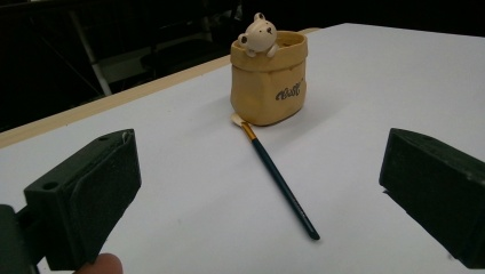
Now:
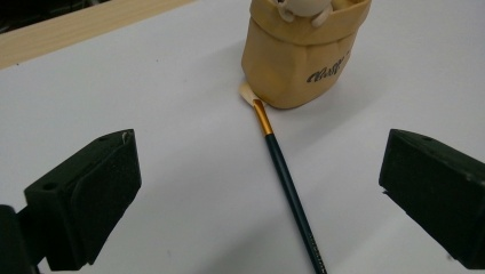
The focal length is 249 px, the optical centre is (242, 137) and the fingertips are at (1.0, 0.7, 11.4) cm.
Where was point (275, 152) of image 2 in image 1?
[261, 151]
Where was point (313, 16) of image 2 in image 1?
[267, 50]
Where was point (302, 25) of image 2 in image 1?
[261, 57]
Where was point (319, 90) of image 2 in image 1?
[290, 110]
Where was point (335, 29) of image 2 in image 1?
[285, 59]
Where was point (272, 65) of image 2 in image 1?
[249, 91]
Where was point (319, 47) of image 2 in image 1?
[277, 72]
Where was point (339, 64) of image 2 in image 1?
[297, 87]
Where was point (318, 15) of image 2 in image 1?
[269, 49]
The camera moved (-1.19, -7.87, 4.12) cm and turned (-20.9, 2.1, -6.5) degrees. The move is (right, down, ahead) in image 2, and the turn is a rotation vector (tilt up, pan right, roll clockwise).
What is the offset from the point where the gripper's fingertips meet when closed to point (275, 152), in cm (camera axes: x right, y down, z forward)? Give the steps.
Match in image 1: (261, 151)
Lens distortion: small
Without the rotation = (261, 151) rotated by (20.9, -2.1, 6.5) degrees = (256, 60)
Parallax in y = 60 - 152 = -92 px
Pixels from centre = 60 - 137 = -77 px
Depth = (focal length × move down - pixels from centre × move ahead) / parallax = (249 × (-7.87) - (-77) × 4.12) / (-92) = (-1959.63 - (-317.24)) / (-92) = -1642.39 / (-92) = 17.9 cm
Right of the camera = (x - centre x) × depth / focal length = (275 - 242) × 17.9 / 249 = 2.4 cm
Down from the camera = (y - centre y) × depth / focal length = (152 - 137) × 17.9 / 249 = 1.1 cm
Offset = (right, down, depth) - fingertips = (2.4, 1.1, 17.9) - (1.0, 0.7, 11.4) = (1.4, 0.4, 6.5) cm
Is that point where the fingertips would close? no
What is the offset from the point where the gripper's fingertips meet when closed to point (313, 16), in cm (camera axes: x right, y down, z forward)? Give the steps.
Match in image 1: (267, 50)
Lens distortion: small
Without the rotation = (267, 50) rotated by (20.9, -2.1, 6.5) degrees = (280, -68)
Parallax in y = -68 - 16 = -84 px
Pixels from centre = -68 - 137 = -205 px
Depth = (focal length × move down - pixels from centre × move ahead) / parallax = (249 × (-7.87) - (-205) × 4.12) / (-84) = (-1959.63 - (-844.6)) / (-84) = -1115.03 / (-84) = 13.3 cm
Right of the camera = (x - centre x) × depth / focal length = (313 - 242) × 13.3 / 249 = 3.8 cm
Down from the camera = (y - centre y) × depth / focal length = (16 - 137) × 13.3 / 249 = -6.5 cm
Offset = (right, down, depth) - fingertips = (3.8, -6.5, 13.3) - (1.0, 0.7, 11.4) = (2.8, -7.2, 1.9) cm
Is that point where the fingertips would close? no
